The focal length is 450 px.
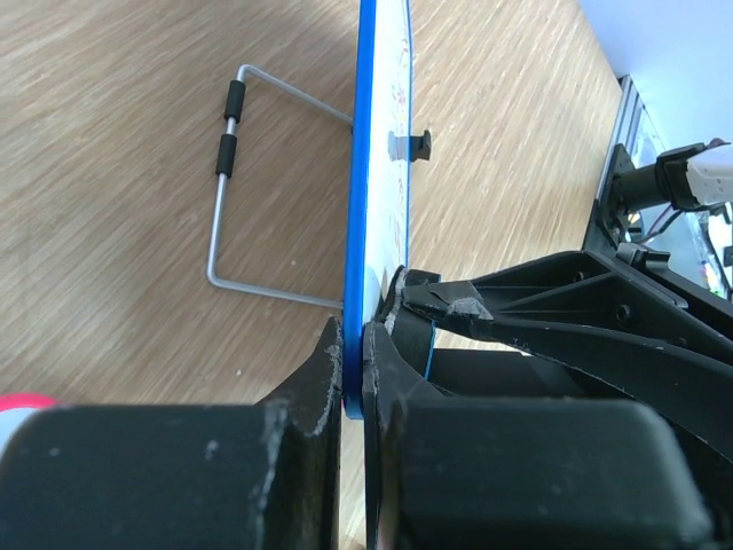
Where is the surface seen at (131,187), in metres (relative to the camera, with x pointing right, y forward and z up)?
(-0.132, 0.249, 0.050)

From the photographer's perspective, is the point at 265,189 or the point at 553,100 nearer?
the point at 265,189

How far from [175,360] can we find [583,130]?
662 mm

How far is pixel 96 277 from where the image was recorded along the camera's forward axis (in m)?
0.23

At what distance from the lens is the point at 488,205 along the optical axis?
1.560 ft

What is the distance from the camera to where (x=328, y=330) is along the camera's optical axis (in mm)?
135

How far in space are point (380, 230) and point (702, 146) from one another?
0.62 meters

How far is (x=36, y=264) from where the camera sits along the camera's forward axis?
0.21 metres

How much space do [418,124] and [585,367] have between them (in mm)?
329

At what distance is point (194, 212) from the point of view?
0.885 ft

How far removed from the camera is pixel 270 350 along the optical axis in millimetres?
288

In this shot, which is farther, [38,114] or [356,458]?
[356,458]

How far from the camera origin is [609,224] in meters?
0.66

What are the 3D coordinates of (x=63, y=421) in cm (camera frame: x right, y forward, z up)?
(-2.3, 3.3, -1.1)

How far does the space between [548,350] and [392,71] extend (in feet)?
0.45

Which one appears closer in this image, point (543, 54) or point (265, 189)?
point (265, 189)

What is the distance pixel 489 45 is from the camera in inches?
20.92
